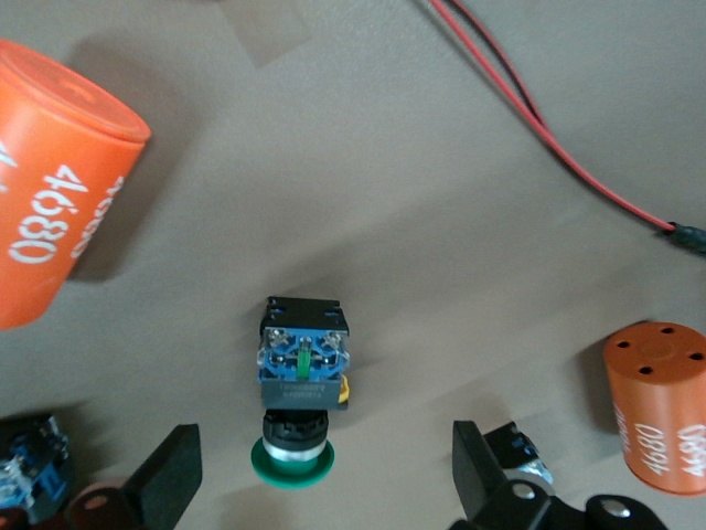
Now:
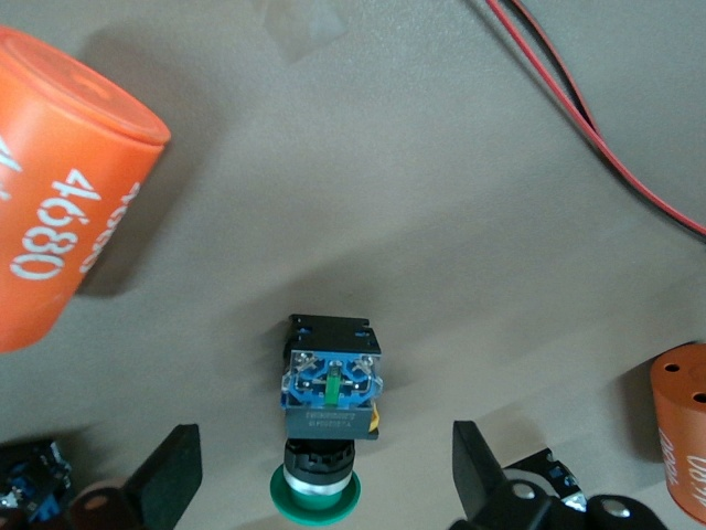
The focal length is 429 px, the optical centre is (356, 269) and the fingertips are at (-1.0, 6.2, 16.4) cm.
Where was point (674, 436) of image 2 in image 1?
[624, 407]
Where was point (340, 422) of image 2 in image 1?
[312, 393]
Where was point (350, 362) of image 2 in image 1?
[319, 338]
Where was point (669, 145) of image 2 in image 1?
[612, 138]
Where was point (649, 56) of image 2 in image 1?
[590, 57]
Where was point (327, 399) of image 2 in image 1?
[299, 372]
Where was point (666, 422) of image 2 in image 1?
[618, 394]
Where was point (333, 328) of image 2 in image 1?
[305, 308]
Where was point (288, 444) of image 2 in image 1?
[265, 415]
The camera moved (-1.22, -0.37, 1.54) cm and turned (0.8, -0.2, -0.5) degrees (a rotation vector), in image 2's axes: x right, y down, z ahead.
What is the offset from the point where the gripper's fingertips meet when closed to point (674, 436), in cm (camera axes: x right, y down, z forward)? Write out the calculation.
Match in image 1: (624, 407)
Lens distortion: small
Corrected for the turn = (624, 407) rotated by (-0.8, 0.2, 0.5) degrees = (626, 416)
Parallax in x = 626 - 674 = -48 px
Pixels from centre = 626 - 356 = 270 px
Depth = (focal length * move right - pixels from centre * move ahead) / parallax = (429 * (-1.22) - 270 * 1.54) / (-48) = (-523.38 - 415.8) / (-48) = -939.18 / (-48) = 19.6 cm
Right of the camera ≈ 14.7 cm
Down from the camera ≈ 7.7 cm
Offset = (right, down, depth) - fingertips = (14.7, 7.7, 19.6) - (-1.0, 6.2, 16.4) = (15.7, 1.5, 3.2) cm
If I closed now, would that point be between the fingertips? no
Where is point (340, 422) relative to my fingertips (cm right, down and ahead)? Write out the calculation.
Match in image 1: (312, 393)
Lens distortion: small
Corrected for the turn = (312, 393) rotated by (-0.8, 0.2, 0.5) degrees = (312, 399)
Parallax in x = 312 - 340 = -28 px
Pixels from centre = 312 - 356 = -44 px
Depth = (focal length * move right - pixels from centre * move ahead) / parallax = (429 * (-1.22) - (-44) * 1.54) / (-28) = (-523.38 - (-67.76)) / (-28) = -455.62 / (-28) = 16.3 cm
Right of the camera = (x - centre x) * depth / focal length = (340 - 356) * 16.3 / 429 = -0.6 cm
Down from the camera = (y - centre y) * depth / focal length = (422 - 269) * 16.3 / 429 = 5.8 cm
Offset = (right, down, depth) - fingertips = (-0.6, 5.8, 16.3) - (-1.0, 6.2, 16.4) = (0.4, -0.4, -0.1) cm
If I closed now, would that point be between the fingertips? yes
